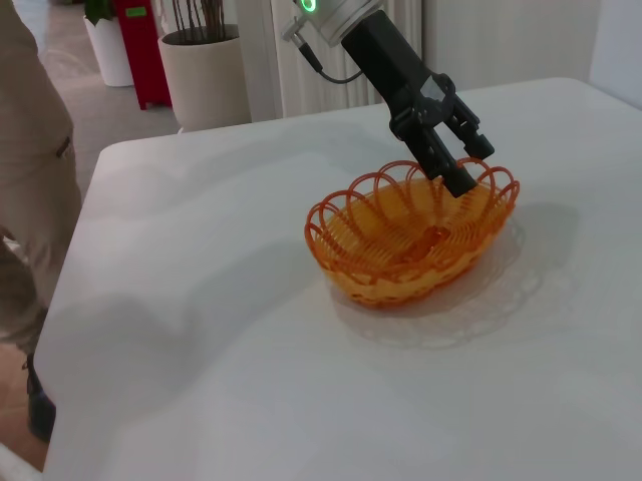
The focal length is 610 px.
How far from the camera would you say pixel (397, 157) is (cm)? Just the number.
61.4
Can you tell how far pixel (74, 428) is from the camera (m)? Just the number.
0.338
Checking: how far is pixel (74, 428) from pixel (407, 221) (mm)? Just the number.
272
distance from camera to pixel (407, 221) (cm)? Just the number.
47.6
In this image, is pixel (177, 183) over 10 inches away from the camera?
Yes.
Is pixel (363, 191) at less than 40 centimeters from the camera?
No.
